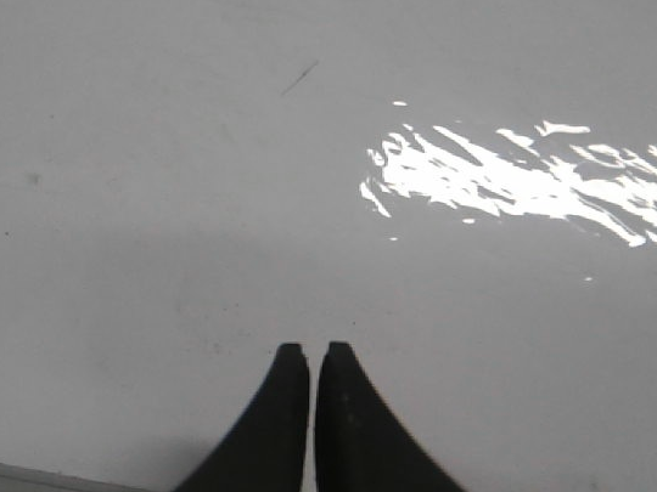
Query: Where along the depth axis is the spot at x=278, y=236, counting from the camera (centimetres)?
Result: I'd estimate 18 cm.
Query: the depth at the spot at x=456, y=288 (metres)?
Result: Its depth is about 0.18 m.
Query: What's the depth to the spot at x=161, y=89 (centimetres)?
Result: Somewhere near 19 cm.
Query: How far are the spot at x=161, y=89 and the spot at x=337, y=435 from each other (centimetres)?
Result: Best guess: 14 cm.
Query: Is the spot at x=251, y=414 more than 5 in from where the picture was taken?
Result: No.
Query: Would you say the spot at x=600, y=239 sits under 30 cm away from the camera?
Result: Yes.
